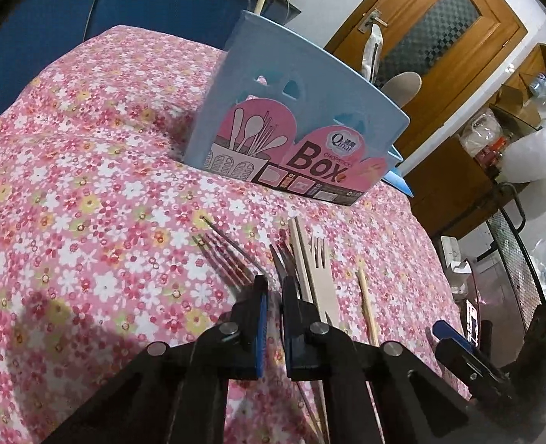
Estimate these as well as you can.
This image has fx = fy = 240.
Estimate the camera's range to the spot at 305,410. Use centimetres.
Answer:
9.9
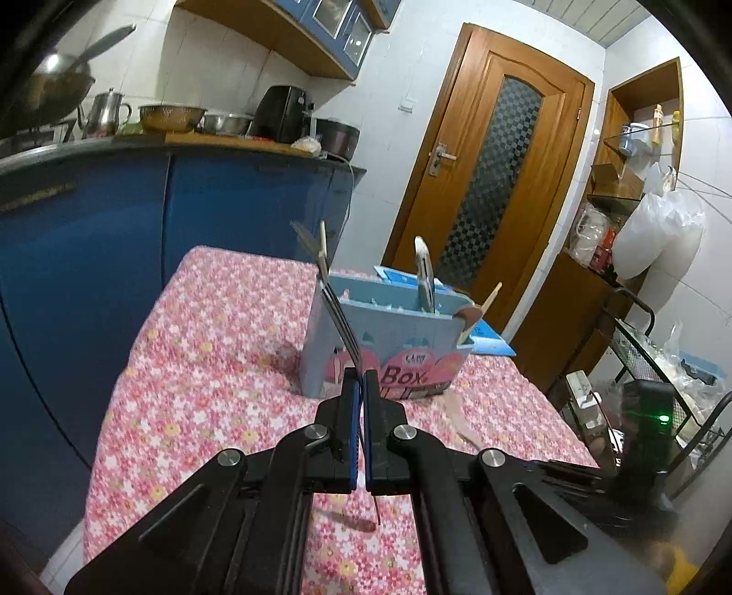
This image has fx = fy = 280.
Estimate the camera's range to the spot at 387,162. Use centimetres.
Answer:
144.8
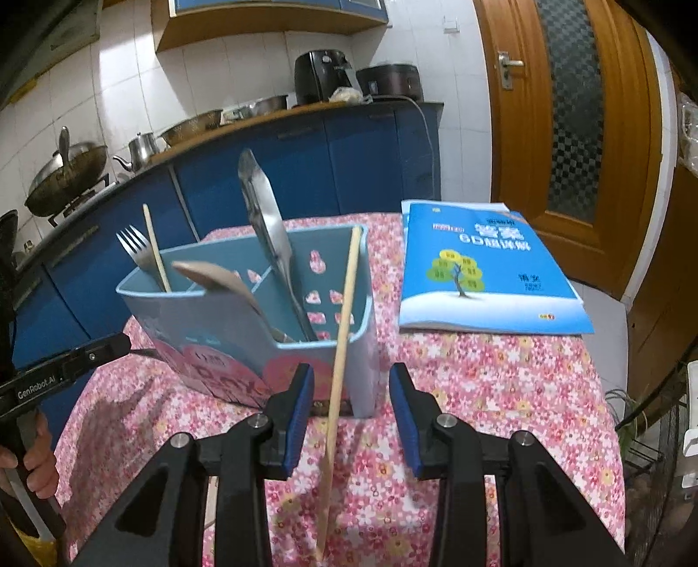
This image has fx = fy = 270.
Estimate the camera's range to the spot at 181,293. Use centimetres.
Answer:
12.0
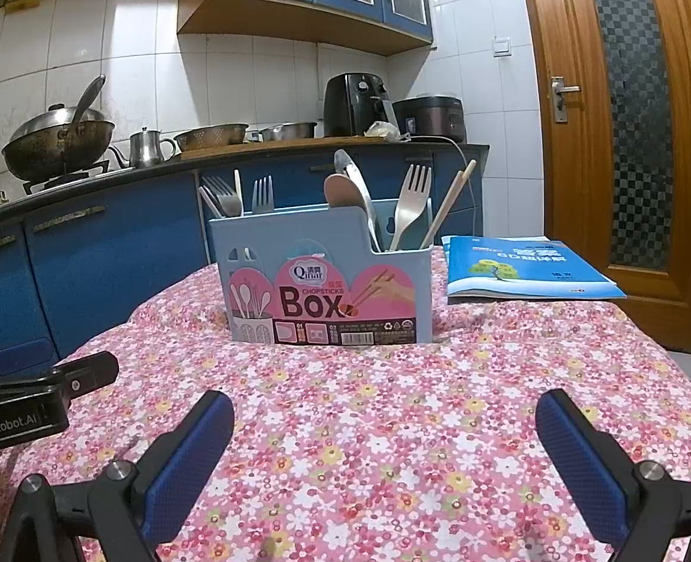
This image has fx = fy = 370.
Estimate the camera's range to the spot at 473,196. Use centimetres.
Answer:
147.9
